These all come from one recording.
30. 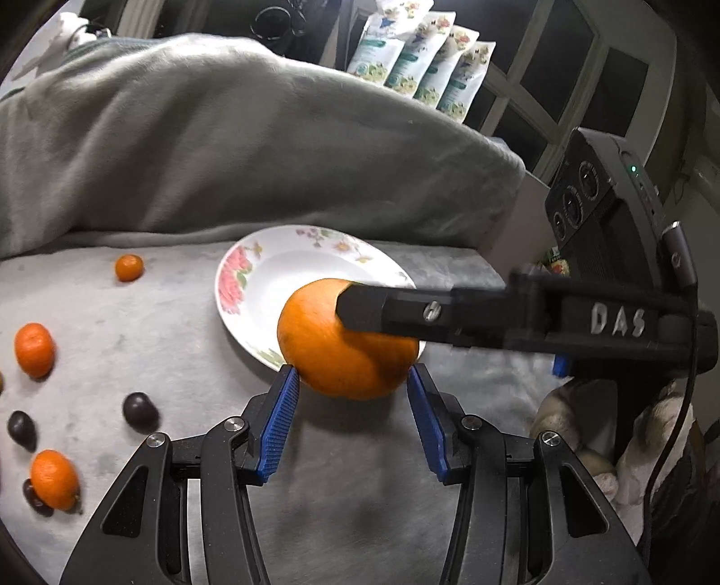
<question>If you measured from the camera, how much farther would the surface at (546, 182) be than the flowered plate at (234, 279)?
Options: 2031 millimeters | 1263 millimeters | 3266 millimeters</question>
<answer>1263 millimeters</answer>
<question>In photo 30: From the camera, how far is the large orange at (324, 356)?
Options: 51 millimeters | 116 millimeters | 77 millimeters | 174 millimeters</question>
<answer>116 millimeters</answer>
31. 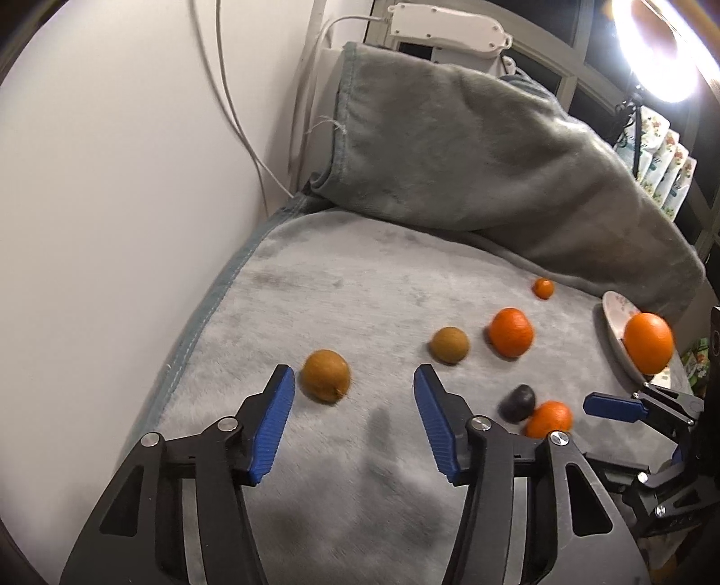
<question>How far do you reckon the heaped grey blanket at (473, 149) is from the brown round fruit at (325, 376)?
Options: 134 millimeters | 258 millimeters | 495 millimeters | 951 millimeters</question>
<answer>258 millimeters</answer>
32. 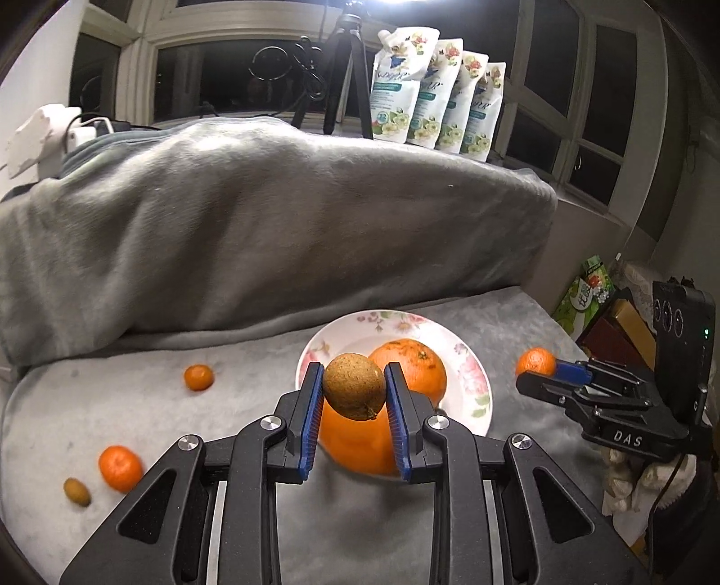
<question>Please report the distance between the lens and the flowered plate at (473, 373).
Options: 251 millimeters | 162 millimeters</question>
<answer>251 millimeters</answer>
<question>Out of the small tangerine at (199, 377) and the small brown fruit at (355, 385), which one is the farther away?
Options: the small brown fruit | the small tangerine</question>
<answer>the small tangerine</answer>
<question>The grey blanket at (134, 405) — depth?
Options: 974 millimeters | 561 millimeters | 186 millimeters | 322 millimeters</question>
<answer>186 millimeters</answer>
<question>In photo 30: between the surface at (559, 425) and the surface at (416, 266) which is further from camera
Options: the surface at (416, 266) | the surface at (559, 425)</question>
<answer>the surface at (416, 266)</answer>
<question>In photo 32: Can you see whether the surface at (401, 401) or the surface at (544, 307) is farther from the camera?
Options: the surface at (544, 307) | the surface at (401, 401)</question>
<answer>the surface at (544, 307)</answer>
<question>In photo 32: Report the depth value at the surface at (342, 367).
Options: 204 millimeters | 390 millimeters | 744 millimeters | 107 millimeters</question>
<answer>107 millimeters</answer>
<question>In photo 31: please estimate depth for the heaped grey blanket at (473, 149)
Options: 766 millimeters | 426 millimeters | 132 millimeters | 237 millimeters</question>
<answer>237 millimeters</answer>
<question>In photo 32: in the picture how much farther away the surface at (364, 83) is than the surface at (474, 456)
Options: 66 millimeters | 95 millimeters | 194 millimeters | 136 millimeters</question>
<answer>194 millimeters</answer>
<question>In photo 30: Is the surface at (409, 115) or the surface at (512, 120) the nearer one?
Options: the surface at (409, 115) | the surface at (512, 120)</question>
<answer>the surface at (409, 115)</answer>
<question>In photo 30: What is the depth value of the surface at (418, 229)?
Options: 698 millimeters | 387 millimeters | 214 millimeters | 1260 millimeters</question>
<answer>387 millimeters</answer>
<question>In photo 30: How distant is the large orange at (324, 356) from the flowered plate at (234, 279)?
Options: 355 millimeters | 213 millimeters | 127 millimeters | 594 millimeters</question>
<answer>127 millimeters</answer>
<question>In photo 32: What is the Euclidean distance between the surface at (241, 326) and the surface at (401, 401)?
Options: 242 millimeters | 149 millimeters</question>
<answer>242 millimeters</answer>
